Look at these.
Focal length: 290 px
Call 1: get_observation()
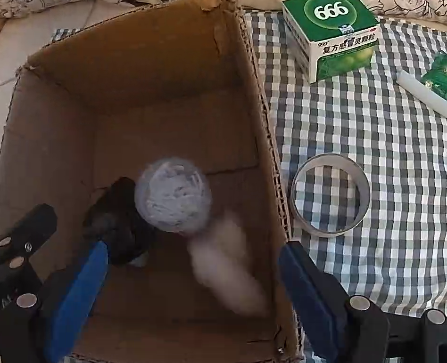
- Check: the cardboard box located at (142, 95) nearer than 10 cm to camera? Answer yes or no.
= no
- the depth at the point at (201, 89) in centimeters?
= 31.7
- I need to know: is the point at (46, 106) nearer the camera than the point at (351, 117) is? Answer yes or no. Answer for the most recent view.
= yes
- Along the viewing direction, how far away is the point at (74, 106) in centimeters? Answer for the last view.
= 29.6
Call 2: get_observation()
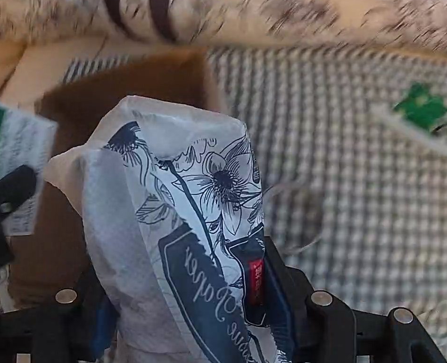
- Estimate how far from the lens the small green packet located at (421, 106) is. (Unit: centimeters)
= 32.5
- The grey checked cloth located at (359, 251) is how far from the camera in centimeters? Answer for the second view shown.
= 28.9
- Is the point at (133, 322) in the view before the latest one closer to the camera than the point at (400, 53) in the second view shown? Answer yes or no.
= yes
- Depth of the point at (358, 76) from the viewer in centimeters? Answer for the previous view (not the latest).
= 30.1
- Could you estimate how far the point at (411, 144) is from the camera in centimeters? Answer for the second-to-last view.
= 27.9
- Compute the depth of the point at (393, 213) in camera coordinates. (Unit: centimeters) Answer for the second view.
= 29.6
